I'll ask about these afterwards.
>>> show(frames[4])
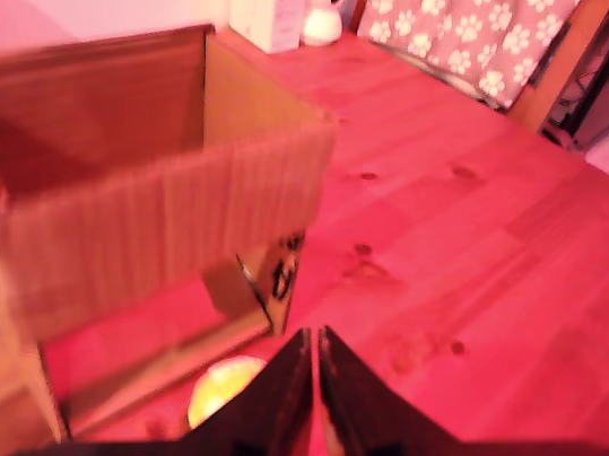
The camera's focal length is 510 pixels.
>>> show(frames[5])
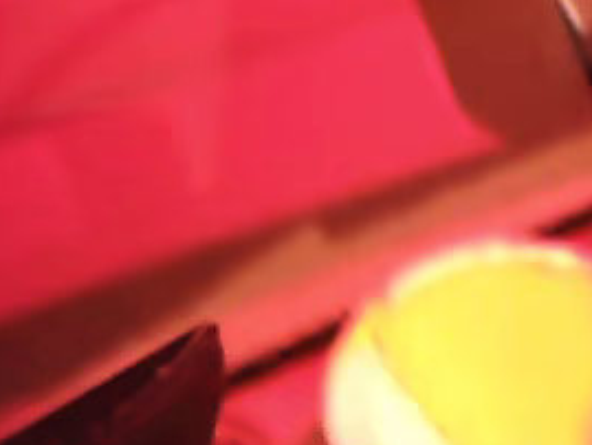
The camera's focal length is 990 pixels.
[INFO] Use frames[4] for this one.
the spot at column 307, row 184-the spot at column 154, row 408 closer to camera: spot at column 307, row 184
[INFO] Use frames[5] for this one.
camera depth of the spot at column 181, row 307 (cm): 18
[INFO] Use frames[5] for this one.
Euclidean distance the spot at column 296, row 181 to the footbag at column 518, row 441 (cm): 8
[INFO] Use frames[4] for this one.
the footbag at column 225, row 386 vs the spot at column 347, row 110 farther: spot at column 347, row 110
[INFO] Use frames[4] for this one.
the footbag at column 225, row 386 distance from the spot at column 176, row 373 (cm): 5
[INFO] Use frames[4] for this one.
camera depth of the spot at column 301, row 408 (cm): 10
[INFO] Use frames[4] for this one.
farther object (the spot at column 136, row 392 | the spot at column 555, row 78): spot at column 555, row 78
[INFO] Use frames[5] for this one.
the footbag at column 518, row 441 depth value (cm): 12
